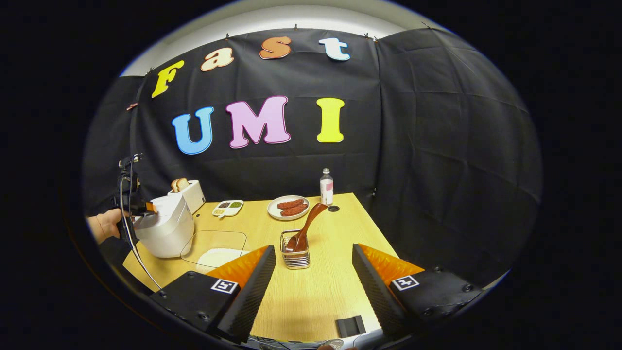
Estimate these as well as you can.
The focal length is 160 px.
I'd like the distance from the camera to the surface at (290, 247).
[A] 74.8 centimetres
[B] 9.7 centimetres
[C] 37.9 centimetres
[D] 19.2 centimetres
C
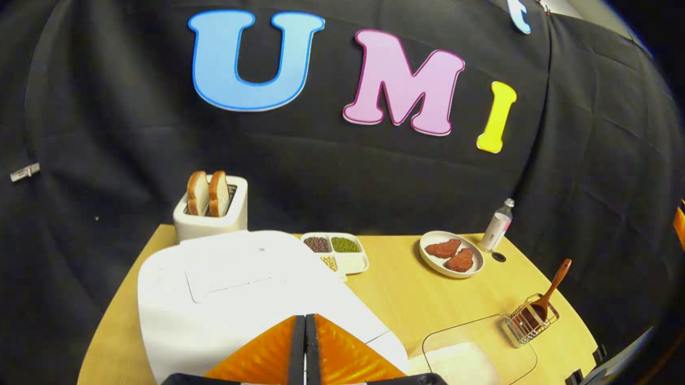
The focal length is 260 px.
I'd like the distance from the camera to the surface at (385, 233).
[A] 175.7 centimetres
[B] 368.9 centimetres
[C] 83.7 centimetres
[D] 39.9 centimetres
C
